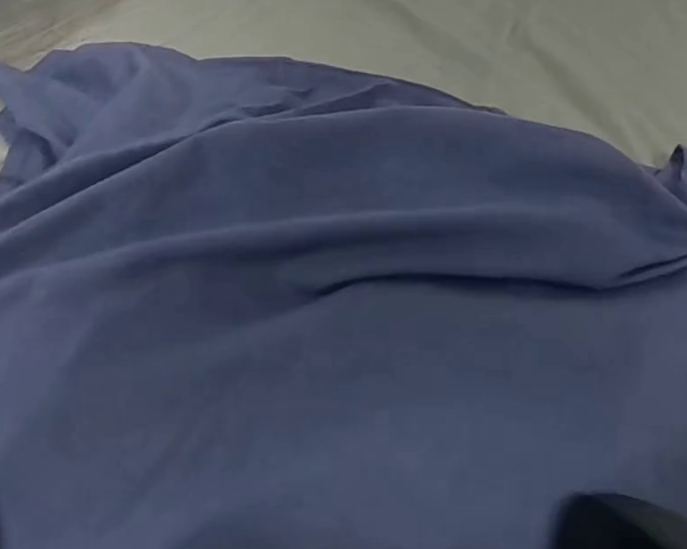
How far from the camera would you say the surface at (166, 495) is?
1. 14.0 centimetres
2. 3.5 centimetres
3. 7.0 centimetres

1

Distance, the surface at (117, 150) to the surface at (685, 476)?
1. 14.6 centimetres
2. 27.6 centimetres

2

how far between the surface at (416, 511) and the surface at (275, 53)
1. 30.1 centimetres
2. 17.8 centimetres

1

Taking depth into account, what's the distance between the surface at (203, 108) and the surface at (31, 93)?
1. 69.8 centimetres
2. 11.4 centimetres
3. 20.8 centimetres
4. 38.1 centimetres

2

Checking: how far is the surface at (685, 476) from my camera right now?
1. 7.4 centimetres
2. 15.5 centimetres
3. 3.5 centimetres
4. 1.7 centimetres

2

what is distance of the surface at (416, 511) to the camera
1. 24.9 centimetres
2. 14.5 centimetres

2

